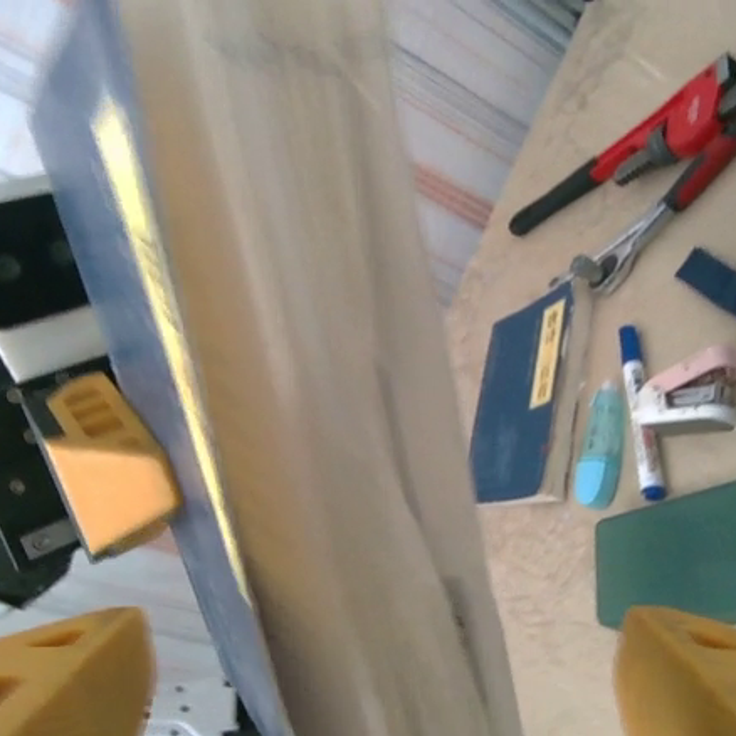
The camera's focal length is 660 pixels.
1. How far apart sideways are the gripper tips and the pink stapler, and in what direction?
Right: 7.2 inches.
2. If we only count the gripper's forward direction, how far is the marker from the fingertips?
Approximately 12.4 inches.
3. How much space is there between your fingertips and the light-blue correction tape?
Approximately 15.6 inches.
4. I need to know whether the green notebook is less than 30 inches from the hand's fingertips. (Y/N)
Y.
5. How much reach is still needed along the approach axis to get level with the pink stapler?
Approximately 11.5 inches.
6. Would the gripper have to move left or right to meet the marker?
Right.
